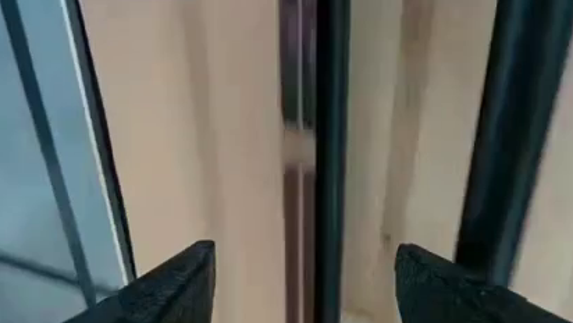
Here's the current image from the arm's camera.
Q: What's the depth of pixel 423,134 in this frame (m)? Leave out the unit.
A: 0.208
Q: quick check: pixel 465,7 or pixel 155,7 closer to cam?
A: pixel 465,7
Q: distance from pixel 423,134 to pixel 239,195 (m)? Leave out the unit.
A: 0.103
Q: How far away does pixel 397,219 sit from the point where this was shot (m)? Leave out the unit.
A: 0.229
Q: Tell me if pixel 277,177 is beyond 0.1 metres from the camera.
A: Yes.
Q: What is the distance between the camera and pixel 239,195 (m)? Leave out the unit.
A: 0.251
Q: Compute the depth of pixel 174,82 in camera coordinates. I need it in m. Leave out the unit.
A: 0.243
